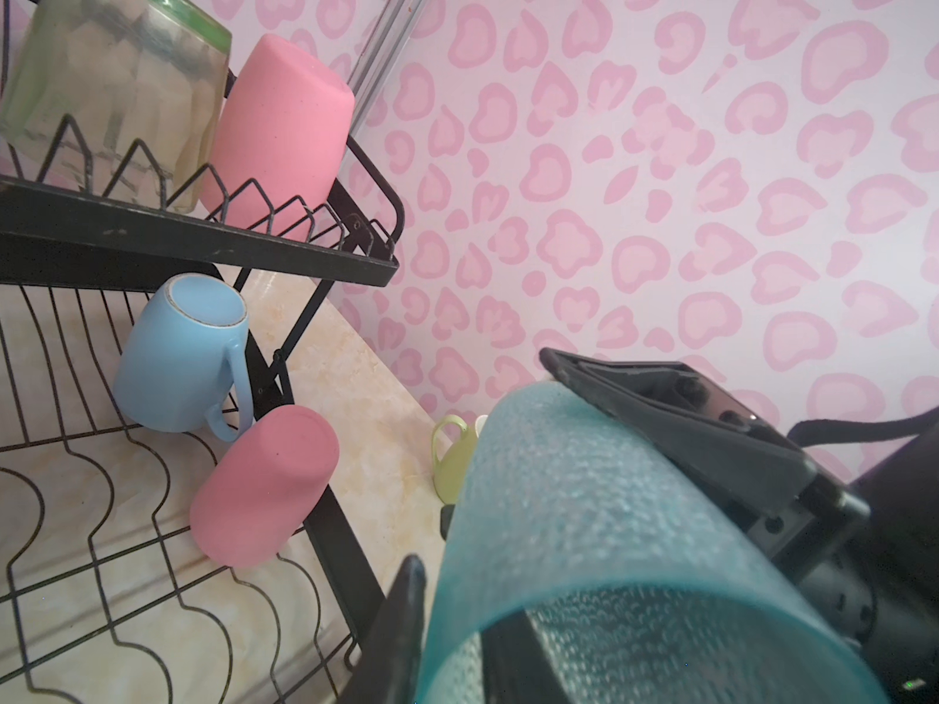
Question: How far ahead of your fingertips is the light blue mug at pixel 181,370, counting only the way the gripper faces? Measure in centimetres.
Answer: 19 cm

Question: Which one, up or down in the camera frame, makes the tool point straight at the dish rack at pixel 63,595?
Answer: Down

Question: What distance is the dish rack at pixel 63,595 from the camera at? Measure in centimetres.
Answer: 23 cm

